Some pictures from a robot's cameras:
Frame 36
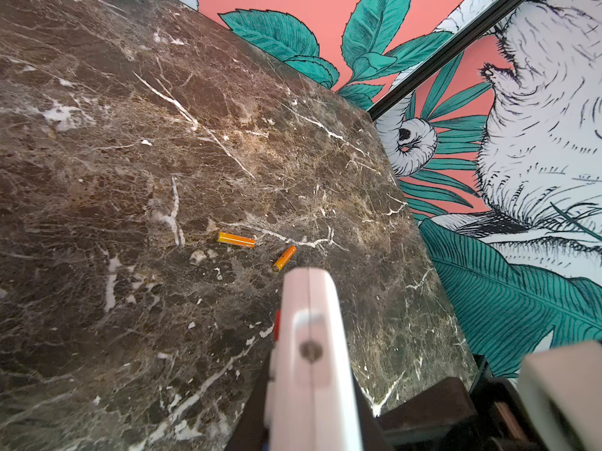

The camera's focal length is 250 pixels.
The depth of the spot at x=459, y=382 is 137 millimeters.
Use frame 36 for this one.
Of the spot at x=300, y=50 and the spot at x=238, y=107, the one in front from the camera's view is the spot at x=238, y=107.
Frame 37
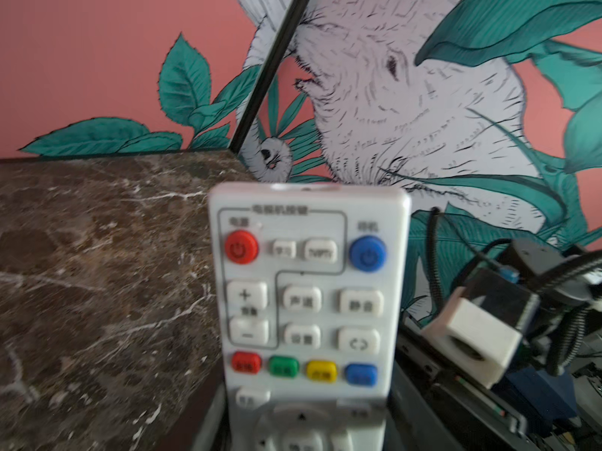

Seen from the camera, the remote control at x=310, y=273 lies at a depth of 62 millimeters.
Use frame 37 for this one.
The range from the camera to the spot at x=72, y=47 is 434 millimeters.
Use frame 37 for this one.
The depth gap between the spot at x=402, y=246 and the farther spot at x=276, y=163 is 823 millimeters.
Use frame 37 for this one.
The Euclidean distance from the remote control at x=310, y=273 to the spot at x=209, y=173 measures 725 millimeters.
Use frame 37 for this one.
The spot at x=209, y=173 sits 721 millimeters from the camera.
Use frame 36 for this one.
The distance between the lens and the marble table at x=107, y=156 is 230 millimeters.
